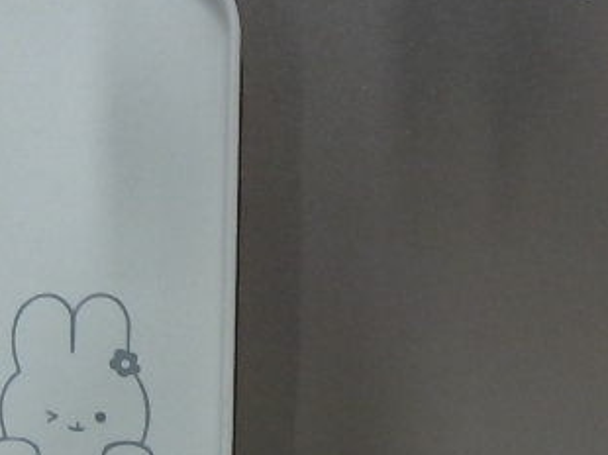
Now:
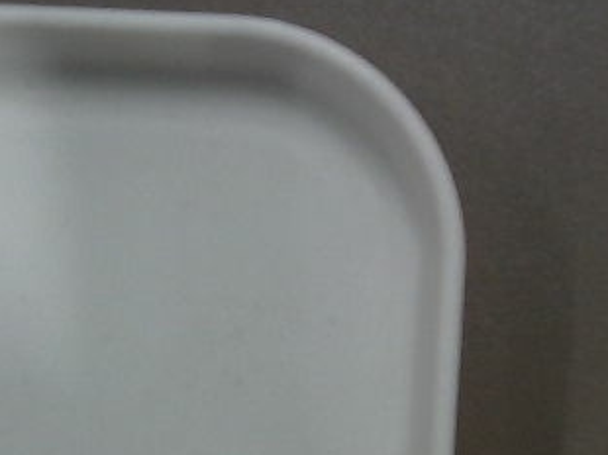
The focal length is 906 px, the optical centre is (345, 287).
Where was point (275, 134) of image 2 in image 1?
out of view
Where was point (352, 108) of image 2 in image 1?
out of view
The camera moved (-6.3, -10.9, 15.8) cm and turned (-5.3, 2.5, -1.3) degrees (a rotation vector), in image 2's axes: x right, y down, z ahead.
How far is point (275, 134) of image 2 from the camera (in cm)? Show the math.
Match in image 1: out of view, so can't triangulate
Depth: about 14.5 cm
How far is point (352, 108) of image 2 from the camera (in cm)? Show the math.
Match in image 1: out of view, so can't triangulate
Depth: about 14.4 cm
